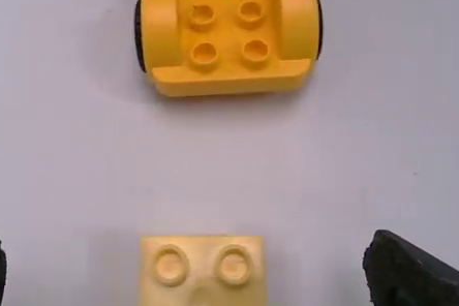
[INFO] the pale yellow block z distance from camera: 0.097 metres
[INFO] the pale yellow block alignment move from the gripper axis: right 0.005 metres; down 0.011 metres
